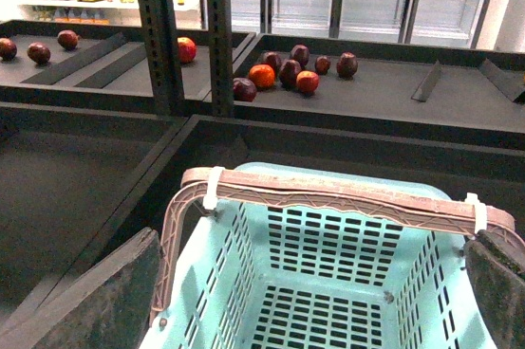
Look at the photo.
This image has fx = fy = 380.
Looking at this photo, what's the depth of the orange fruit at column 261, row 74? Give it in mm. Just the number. 1250
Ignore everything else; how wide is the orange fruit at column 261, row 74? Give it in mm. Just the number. 88
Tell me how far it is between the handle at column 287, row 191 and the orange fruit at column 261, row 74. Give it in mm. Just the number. 993
